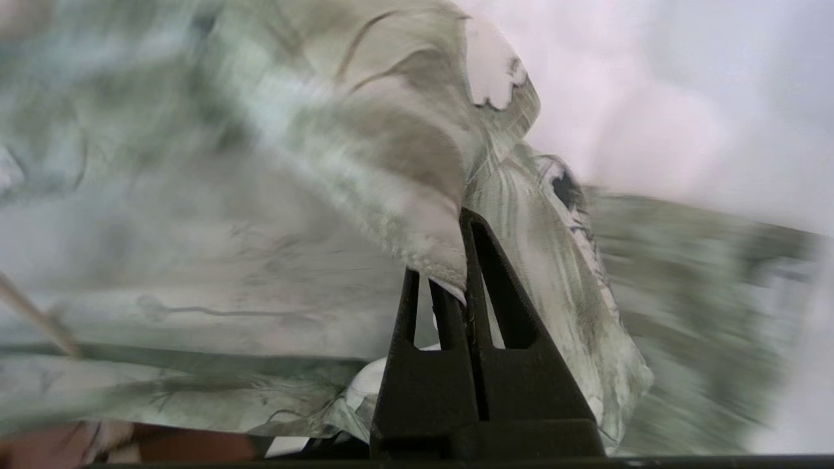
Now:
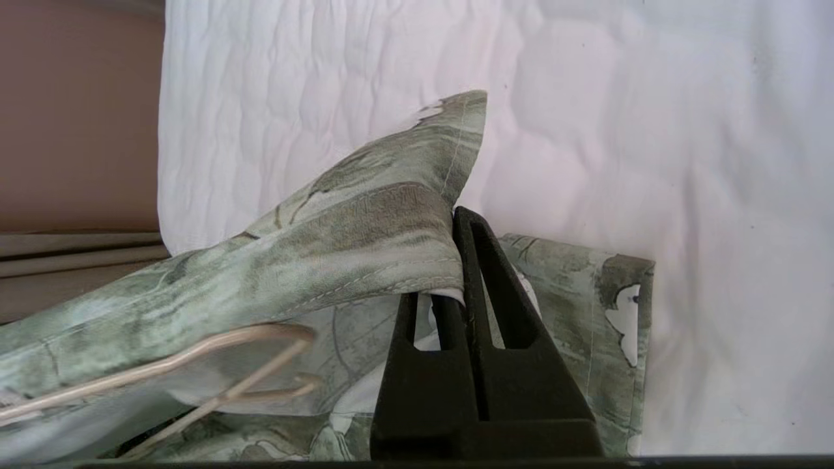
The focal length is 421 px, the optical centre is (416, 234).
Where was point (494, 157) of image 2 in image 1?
[613, 106]
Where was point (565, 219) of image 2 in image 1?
[700, 180]
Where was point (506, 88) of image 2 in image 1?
[639, 25]
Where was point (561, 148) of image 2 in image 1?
[706, 97]
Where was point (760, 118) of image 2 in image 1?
out of view
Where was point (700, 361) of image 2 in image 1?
out of view
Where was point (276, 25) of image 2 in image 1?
out of view
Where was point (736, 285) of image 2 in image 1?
out of view
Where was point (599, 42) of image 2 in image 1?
out of view
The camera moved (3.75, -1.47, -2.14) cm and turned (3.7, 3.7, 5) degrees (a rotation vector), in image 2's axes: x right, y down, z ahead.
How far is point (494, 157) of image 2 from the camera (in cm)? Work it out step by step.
In image 1: (613, 106)
Lens distortion: small
Corrected for the turn = (613, 106) rotated by (-3.7, -3.7, -5) degrees = (568, 123)
Parallax in x = 568 - 494 = 74 px
Pixels from centre = 568 - 416 = 152 px
Depth = (focal length * move right - pixels from centre * move ahead) / parallax = (421 * 3.75 - 152 * (-2.14)) / 74 = (1578.75 - (-325.28)) / 74 = 1904.03 / 74 = 25.7 cm
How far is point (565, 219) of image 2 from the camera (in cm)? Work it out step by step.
In image 1: (700, 180)
Lens distortion: small
Corrected for the turn = (700, 180) rotated by (-3.7, -3.7, -5) degrees = (656, 187)
Parallax in x = 656 - 565 = 91 px
Pixels from centre = 656 - 416 = 240 px
Depth = (focal length * move right - pixels from centre * move ahead) / parallax = (421 * 3.75 - 240 * (-2.14)) / 91 = (1578.75 - (-513.6)) / 91 = 2092.35 / 91 = 23.0 cm
